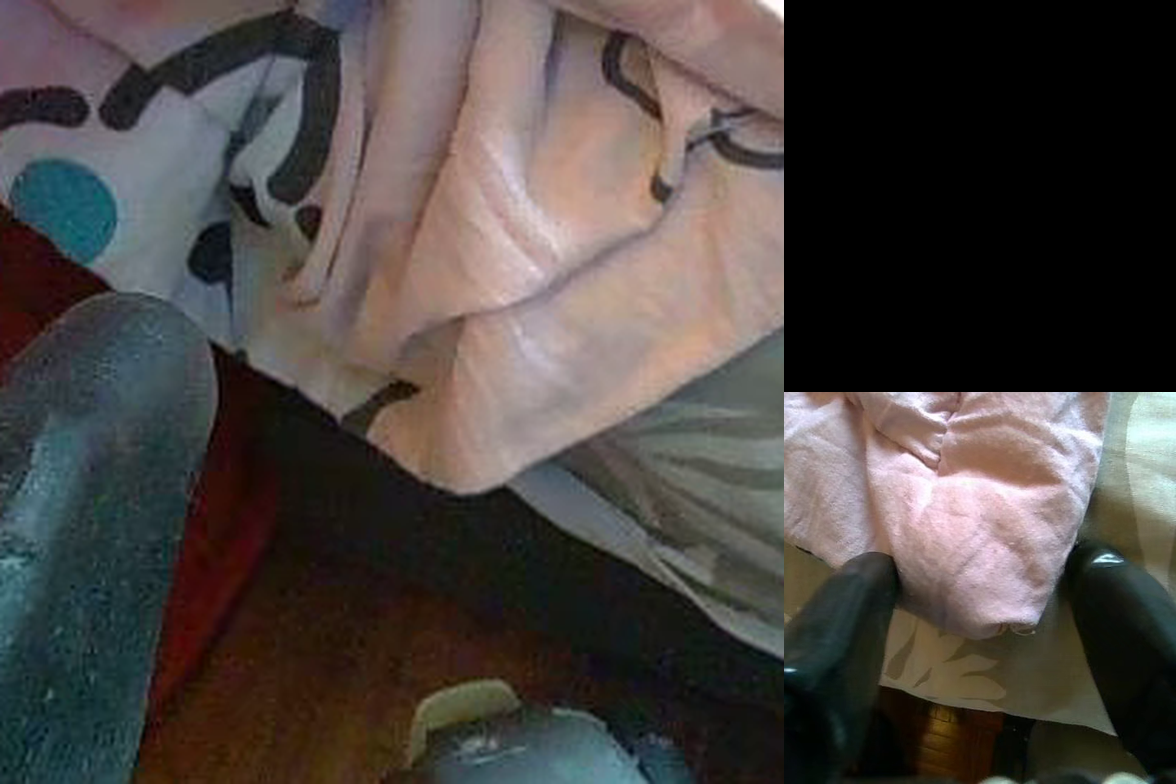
closer one (the spot at pixel (728, 328), the spot at pixel (72, 634)): the spot at pixel (72, 634)
depth reading for the spot at pixel (424, 203): 27.2 cm
the spot at pixel (467, 237) to the spot at pixel (728, 328) straight line: 6.9 cm
